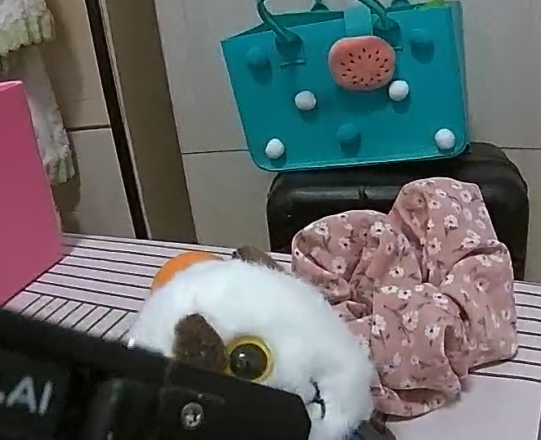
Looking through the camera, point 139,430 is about 8.4cm away.
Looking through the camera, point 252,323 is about 13.8cm away.
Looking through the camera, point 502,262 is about 22.3cm away.
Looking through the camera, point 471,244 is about 22.0cm away.
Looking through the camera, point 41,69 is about 113.4cm away.
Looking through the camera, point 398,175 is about 78.3cm away.
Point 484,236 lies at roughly 22.9cm from the camera.
